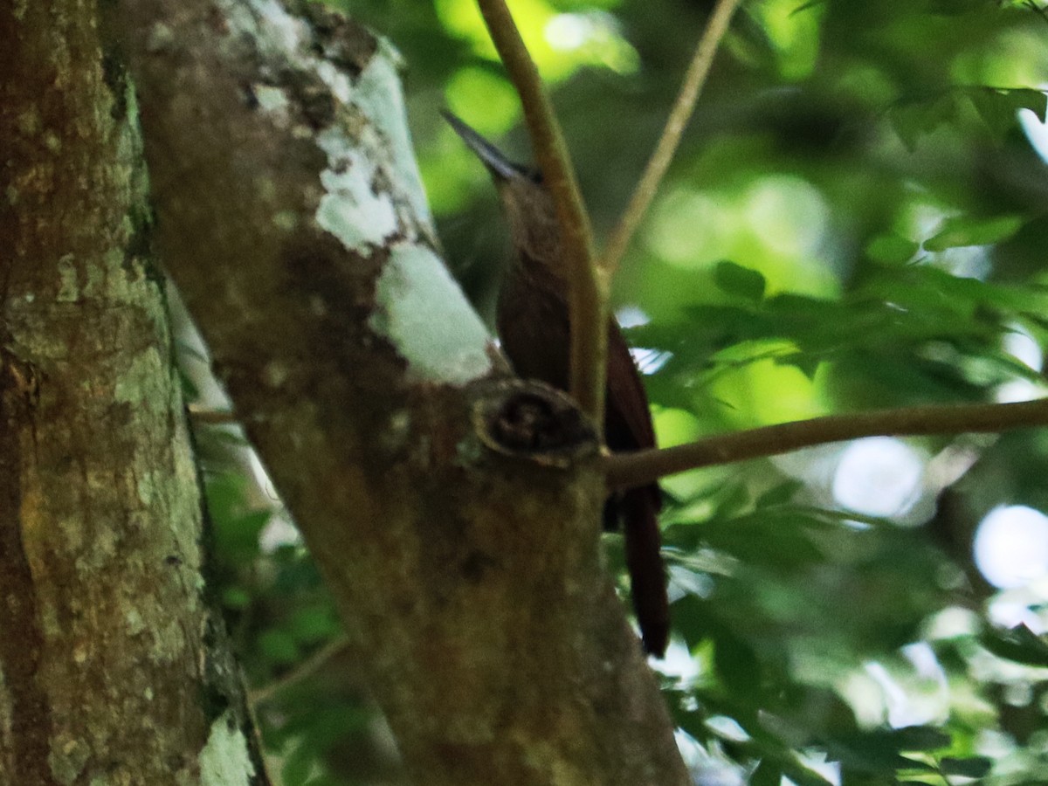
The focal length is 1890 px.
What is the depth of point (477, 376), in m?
0.757
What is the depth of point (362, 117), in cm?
84.4
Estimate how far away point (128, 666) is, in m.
0.713
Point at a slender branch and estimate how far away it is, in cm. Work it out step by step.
Position in the image: (299, 671)
Opposite edges: (251, 702), (347, 640)
Apparent size = √((347 − 251)² + (702 − 640)²) = 114 px
True size ≈ 6.1 cm
Depth = focal length × true size / apparent size = 1890 × 6.1 / 114 = 101.1 cm
